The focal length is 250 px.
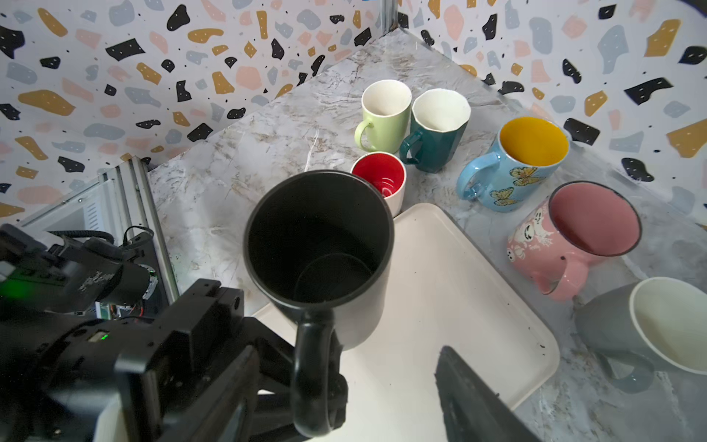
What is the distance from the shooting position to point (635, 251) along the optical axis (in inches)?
14.12

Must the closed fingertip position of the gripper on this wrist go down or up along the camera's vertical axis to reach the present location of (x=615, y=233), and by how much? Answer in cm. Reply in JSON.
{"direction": "up", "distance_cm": 3.5}

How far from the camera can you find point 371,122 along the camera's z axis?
408 millimetres

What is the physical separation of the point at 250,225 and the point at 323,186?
0.049 m

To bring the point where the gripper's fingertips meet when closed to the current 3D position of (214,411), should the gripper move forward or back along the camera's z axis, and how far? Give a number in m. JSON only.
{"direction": "back", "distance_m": 0.030}

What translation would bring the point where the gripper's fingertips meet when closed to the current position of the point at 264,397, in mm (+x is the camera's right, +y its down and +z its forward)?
(-42, 36, 34)

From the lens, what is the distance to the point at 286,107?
0.584 meters

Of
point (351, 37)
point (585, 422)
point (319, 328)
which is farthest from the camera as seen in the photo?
point (351, 37)

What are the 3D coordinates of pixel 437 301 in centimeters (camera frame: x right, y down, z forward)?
(13.0, 11.3, 36.1)

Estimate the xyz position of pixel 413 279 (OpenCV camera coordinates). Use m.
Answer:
(0.101, 0.086, 0.379)

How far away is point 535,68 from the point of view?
18.23 inches

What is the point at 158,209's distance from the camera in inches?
19.79

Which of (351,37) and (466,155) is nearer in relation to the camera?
(466,155)

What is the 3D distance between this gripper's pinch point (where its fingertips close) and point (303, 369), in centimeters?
2.8

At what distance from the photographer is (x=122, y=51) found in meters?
0.456

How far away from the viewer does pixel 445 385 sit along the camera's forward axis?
0.084 meters

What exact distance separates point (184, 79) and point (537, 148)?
0.673 meters

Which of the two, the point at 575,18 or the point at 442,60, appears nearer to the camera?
the point at 575,18

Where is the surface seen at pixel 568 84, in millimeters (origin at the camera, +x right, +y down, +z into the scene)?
(385, -220, 433)

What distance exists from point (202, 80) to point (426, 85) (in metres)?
0.500

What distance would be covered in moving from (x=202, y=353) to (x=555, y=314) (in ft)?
1.376

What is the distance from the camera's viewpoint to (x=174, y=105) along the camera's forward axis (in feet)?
1.822

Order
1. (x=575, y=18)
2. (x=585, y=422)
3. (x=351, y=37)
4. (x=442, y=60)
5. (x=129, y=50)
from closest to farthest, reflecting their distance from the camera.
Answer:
(x=585, y=422)
(x=575, y=18)
(x=129, y=50)
(x=442, y=60)
(x=351, y=37)

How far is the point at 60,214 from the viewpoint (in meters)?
0.529

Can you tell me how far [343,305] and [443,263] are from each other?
312mm

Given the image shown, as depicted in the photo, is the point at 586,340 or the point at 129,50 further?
the point at 129,50

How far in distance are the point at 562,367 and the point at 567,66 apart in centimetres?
44.2
